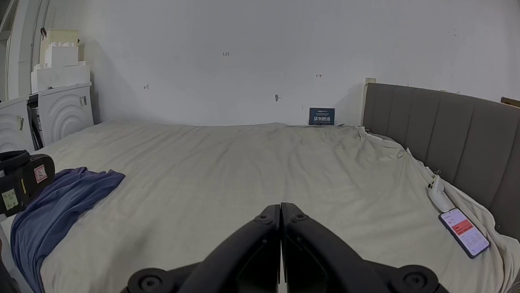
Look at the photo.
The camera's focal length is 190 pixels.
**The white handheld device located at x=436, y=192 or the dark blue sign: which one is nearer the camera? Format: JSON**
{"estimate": "white handheld device"}

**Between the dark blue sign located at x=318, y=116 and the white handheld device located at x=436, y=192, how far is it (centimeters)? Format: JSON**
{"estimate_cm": 92.3}

